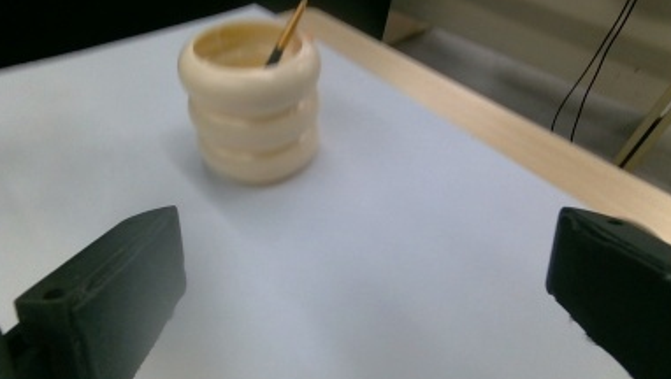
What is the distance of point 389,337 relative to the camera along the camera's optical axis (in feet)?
0.739

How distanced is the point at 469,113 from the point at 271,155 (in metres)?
0.251

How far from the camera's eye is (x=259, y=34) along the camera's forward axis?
0.990ft

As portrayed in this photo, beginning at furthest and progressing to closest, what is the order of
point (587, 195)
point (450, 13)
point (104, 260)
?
point (450, 13) → point (587, 195) → point (104, 260)

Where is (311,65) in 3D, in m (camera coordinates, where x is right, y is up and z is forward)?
(-0.016, 0.085, 0.263)

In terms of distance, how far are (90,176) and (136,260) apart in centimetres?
29.1

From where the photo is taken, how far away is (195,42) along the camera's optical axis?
27.0 cm

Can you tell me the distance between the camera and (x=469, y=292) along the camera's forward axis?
9.81 inches

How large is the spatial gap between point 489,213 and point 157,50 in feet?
1.380

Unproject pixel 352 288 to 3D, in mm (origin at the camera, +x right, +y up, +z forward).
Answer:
(11, -65, 247)

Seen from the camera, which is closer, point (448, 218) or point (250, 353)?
point (250, 353)

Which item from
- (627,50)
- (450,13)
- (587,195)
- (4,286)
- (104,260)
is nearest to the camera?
(104,260)

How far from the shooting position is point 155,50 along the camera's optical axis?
0.463 meters

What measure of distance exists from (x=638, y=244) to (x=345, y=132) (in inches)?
11.93

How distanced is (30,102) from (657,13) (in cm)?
141.0

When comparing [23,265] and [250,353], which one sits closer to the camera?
[250,353]

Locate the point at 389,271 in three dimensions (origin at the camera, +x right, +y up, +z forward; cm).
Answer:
(3.6, -5.5, 25.8)

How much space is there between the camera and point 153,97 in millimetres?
393

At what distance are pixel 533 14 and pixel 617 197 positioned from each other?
45.71 inches

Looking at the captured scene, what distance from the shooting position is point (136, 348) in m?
0.069

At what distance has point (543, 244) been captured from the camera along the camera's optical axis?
28.0 cm

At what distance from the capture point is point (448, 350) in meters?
0.221

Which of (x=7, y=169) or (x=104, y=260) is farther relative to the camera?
(x=7, y=169)
